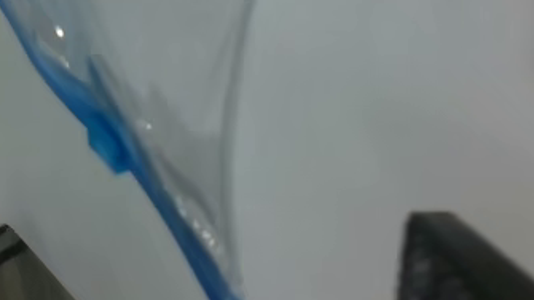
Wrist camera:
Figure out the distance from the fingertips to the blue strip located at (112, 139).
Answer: 0.238 metres.
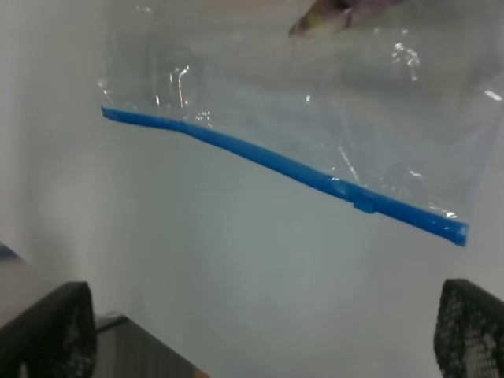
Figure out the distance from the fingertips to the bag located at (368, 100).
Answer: 0.222 metres.
